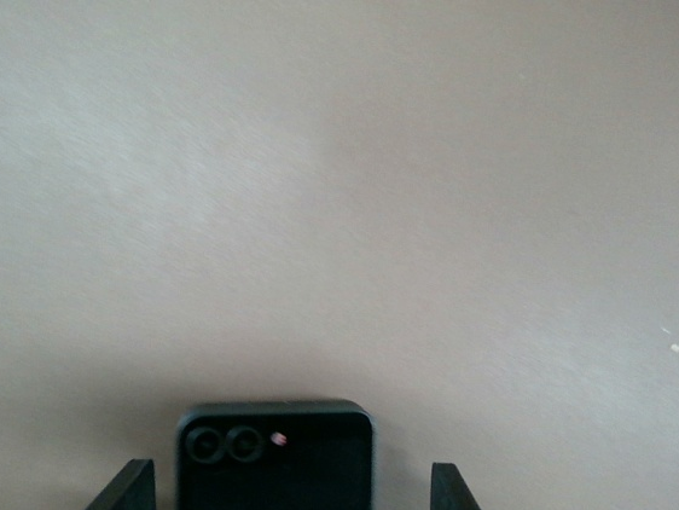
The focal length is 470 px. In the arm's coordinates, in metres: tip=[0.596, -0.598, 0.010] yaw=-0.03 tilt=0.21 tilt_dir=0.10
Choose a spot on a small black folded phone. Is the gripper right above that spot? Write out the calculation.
Small black folded phone: pixel (277, 497)
Spot straight below the gripper: (294, 472)
Gap right in the image ≈ -0.006 m
Gap up in the image ≈ -0.006 m
Image right, in the arm's axes = (cos(yaw), sin(yaw)) = (cos(-0.03), sin(-0.03)) = (1.000, -0.030)
Image up, in the arm's axes = (-sin(yaw), cos(yaw)) = (0.030, 1.000)
Move = gap right · image right + gap up · image up = -0.006 · (1.000, -0.030) + (-0.006) · (0.030, 1.000) = (-0.006, -0.006) m
New position = tip + move = (0.596, -0.598) + (-0.006, -0.006) = (0.590, -0.604) m
Distance to move = √((-0.006)² + (-0.006)²) = 0.008 m
Lined up (within 0.02 m)? 0.008 < 0.02, so yes
